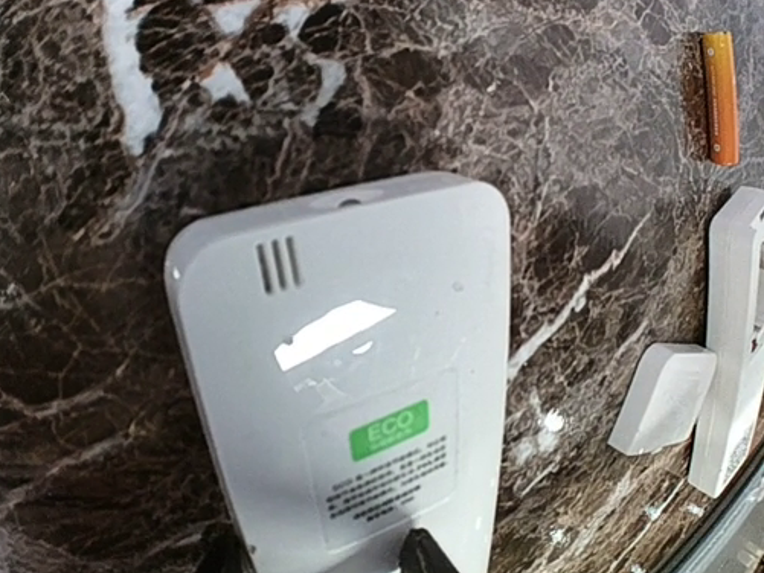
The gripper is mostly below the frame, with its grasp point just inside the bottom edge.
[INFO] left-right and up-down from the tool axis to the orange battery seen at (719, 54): Right 5 in, up 4 in.
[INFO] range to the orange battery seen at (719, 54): 5 in.
